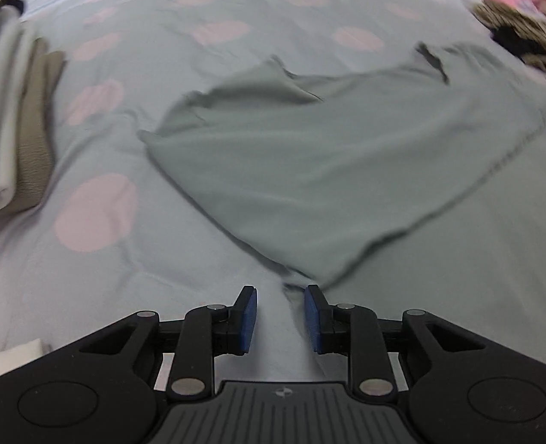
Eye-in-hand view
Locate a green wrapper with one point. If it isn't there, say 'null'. null
At which pixel can you see the spotted bedspread, and how far away, in cm? If it isn't there, say 'null'. (203,16), 38 cm
depth of the spot at (495,153)
Round it. 25 cm.
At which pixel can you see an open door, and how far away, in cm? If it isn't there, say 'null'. null
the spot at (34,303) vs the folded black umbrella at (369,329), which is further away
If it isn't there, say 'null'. null
The spot at (350,255) is how far from the camera? Round it. 19 cm.
